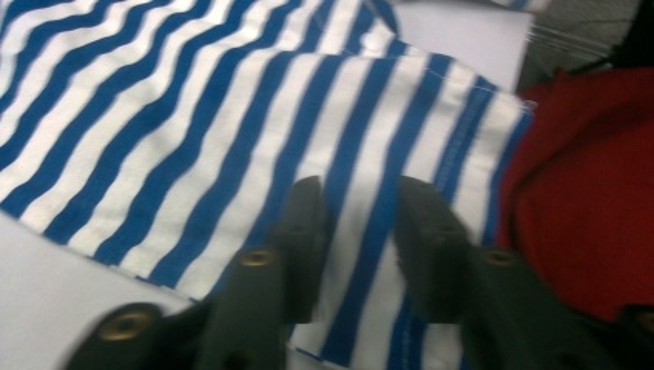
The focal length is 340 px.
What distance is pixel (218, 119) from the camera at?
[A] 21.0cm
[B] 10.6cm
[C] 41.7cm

B

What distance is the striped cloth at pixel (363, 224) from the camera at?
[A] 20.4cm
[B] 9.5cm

B

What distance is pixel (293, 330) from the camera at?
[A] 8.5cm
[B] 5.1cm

A

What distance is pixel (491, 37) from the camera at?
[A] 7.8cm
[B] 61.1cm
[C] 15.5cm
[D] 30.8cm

C

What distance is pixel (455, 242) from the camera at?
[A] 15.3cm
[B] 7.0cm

B

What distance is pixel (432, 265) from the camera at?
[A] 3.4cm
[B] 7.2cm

B

